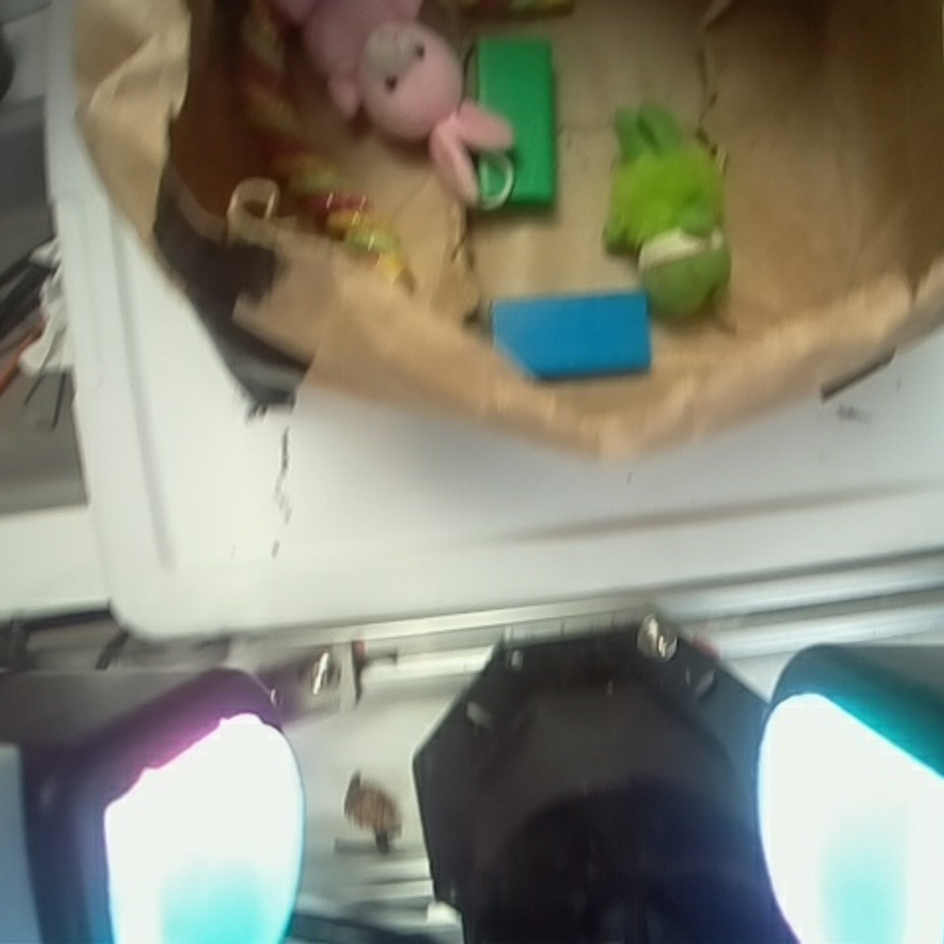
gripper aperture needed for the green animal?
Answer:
The green animal is roughly 1.8 inches across.
